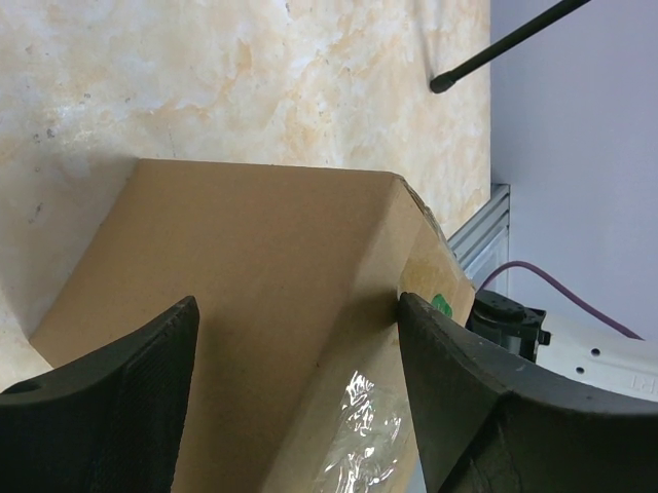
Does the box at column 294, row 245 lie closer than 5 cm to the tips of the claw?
yes

